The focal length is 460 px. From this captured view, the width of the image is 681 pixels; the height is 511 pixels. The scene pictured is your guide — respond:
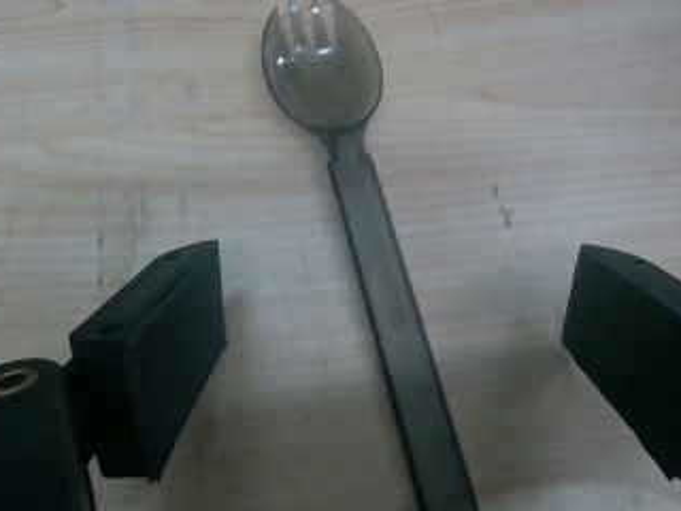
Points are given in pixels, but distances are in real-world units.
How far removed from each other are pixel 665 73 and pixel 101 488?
177mm

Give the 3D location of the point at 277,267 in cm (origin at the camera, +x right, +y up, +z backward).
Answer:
(-1.5, -0.3, -11.0)

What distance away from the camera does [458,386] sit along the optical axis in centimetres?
10.0

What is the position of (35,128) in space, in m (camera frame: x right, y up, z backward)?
(-0.081, 0.034, -0.124)

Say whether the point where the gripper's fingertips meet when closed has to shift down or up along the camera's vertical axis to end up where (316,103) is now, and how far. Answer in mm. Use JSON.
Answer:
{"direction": "up", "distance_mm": 48}

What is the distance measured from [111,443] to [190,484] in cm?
3.3

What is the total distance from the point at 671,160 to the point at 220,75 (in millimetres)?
127

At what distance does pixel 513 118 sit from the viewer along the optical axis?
12.7cm

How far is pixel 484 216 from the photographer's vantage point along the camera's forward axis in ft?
0.38

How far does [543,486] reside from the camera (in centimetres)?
9.2

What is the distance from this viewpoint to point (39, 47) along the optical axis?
135mm

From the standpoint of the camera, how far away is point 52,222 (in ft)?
0.37

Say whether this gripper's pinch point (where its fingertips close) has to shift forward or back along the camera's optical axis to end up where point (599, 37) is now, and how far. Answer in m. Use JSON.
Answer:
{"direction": "forward", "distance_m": 0.027}

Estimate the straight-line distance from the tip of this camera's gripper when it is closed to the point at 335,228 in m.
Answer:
0.02

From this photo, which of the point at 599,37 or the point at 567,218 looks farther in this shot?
the point at 599,37

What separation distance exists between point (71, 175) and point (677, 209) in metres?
0.16

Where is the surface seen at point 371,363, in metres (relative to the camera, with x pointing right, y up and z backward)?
(0.007, -0.024, -0.101)

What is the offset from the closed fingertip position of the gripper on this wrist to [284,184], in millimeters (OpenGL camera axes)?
(-27, 26, -5)

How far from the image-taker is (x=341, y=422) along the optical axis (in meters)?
0.10

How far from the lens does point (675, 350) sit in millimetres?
63

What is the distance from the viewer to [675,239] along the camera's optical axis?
0.373 feet

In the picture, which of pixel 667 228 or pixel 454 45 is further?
pixel 454 45

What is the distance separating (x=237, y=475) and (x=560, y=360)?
2.90 inches

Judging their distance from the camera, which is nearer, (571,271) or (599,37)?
(571,271)

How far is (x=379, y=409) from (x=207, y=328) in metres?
0.04
